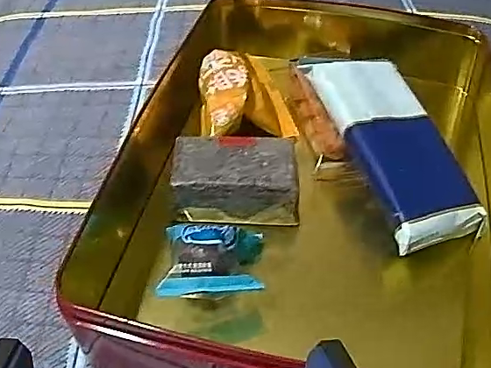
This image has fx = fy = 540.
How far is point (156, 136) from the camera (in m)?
0.27
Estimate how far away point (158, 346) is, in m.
0.18
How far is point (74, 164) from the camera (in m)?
0.31
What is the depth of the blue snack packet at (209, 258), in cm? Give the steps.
Actual span ≈ 3.0 cm
Edge pixels: (209, 224), (209, 296)
Apparent span = 296 − 224 = 72 px
Distance from the camera = focal length × actual span / apparent span = 540 × 3.0 / 72 = 22.5 cm
